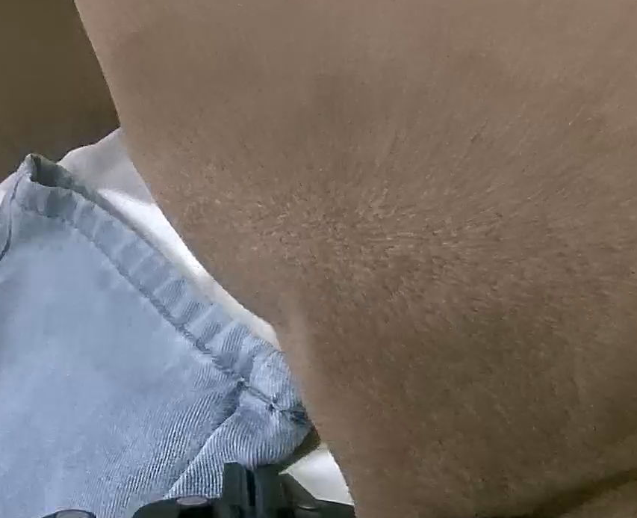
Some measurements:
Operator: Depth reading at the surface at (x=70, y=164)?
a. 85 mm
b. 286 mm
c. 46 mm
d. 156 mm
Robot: b. 286 mm
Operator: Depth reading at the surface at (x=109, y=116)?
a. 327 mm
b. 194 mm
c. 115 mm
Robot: a. 327 mm
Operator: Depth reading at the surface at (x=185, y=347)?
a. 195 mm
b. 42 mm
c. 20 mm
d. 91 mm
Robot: a. 195 mm
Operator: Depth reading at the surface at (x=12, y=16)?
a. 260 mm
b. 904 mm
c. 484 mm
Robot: a. 260 mm
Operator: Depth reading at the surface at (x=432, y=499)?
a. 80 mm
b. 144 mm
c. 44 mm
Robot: a. 80 mm
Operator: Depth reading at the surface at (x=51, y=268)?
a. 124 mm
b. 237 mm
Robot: b. 237 mm
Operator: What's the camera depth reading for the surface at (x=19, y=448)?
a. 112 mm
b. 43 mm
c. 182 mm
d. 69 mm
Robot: c. 182 mm
